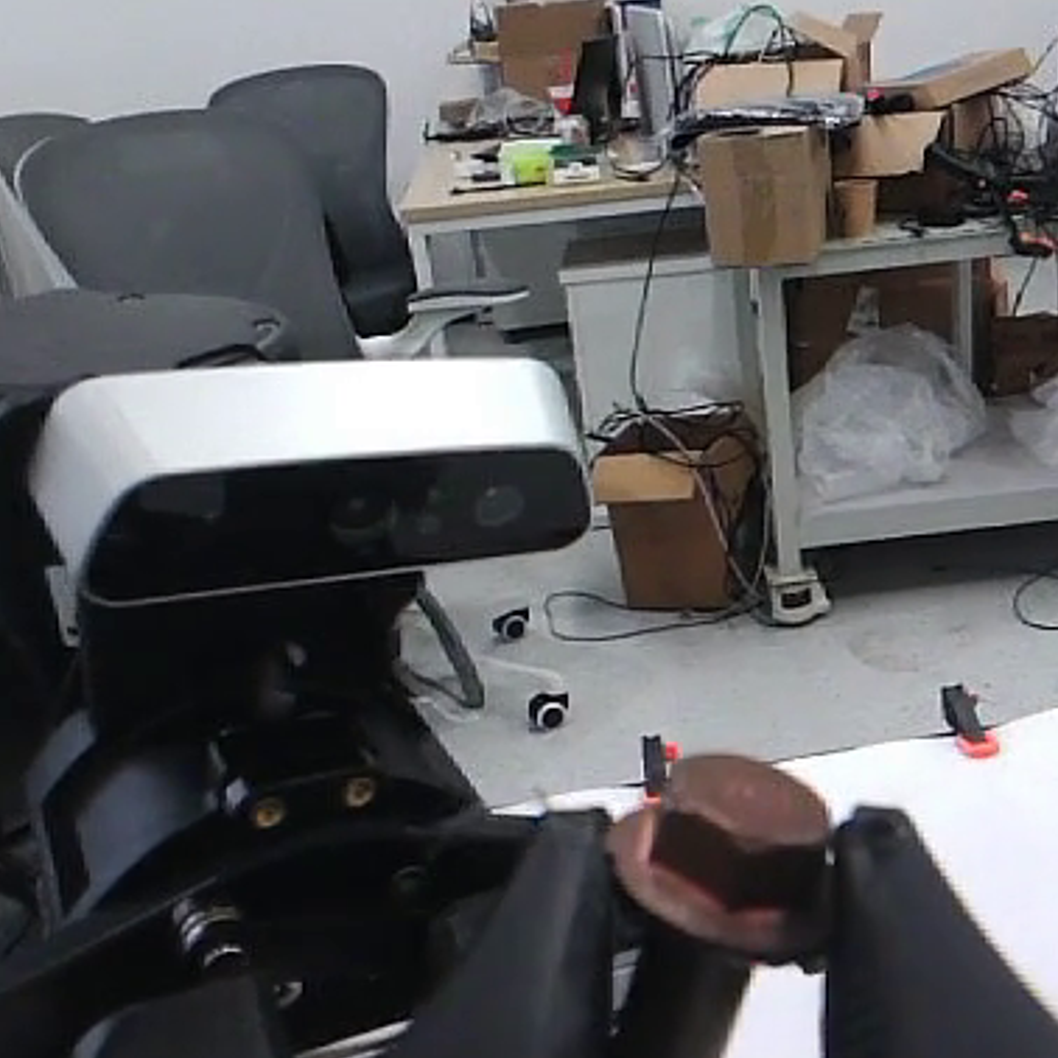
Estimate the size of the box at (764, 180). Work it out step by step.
Actual size ≈ 20.2 cm
Edges: (764, 130), (764, 264)
Size in pixels = 264 - 130 = 134 px
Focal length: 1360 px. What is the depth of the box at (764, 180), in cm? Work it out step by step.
Distance from the camera = focal length * actual size / size in pixels = 1360 * 20.2 / 134 = 205.0 cm
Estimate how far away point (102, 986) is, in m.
0.171
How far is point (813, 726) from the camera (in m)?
2.110
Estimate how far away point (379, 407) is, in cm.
18.2
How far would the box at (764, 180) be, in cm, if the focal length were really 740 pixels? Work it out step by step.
Distance from the camera = focal length * actual size / size in pixels = 740 * 20.2 / 134 = 111.6 cm
